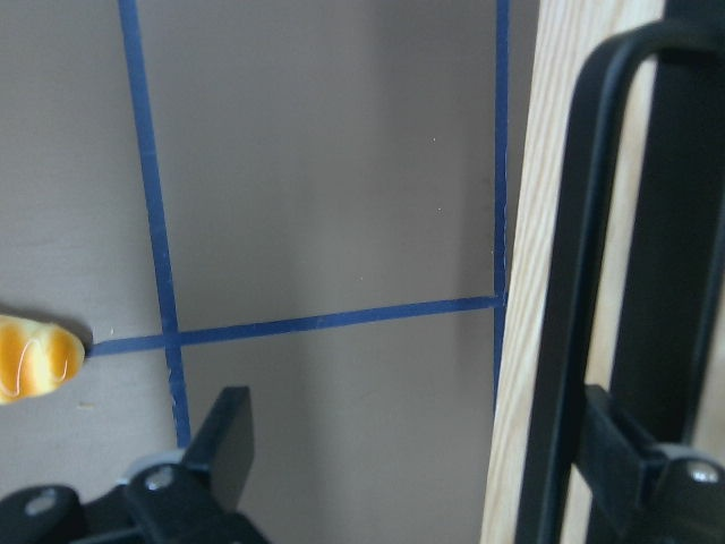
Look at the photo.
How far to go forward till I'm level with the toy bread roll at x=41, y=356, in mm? 144 millimetres
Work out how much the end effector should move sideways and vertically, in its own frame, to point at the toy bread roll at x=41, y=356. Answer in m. Left by 0.211 metres, down by 0.044 metres
